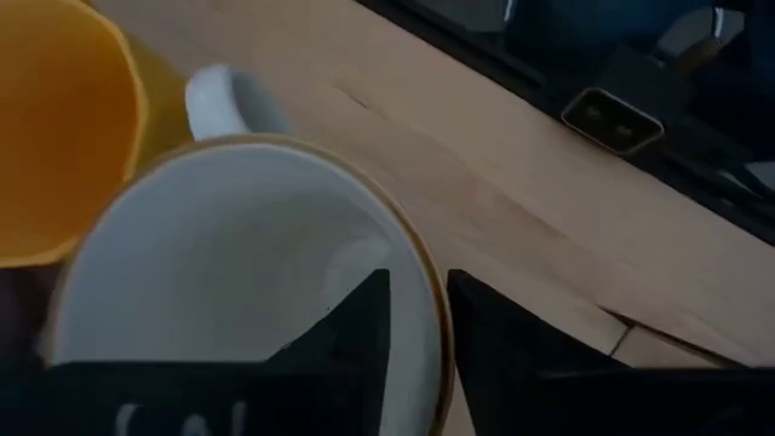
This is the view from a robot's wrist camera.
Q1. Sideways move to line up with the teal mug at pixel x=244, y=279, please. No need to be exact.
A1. Left by 0.06 m

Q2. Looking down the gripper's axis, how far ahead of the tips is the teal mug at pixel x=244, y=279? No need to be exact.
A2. 0.02 m

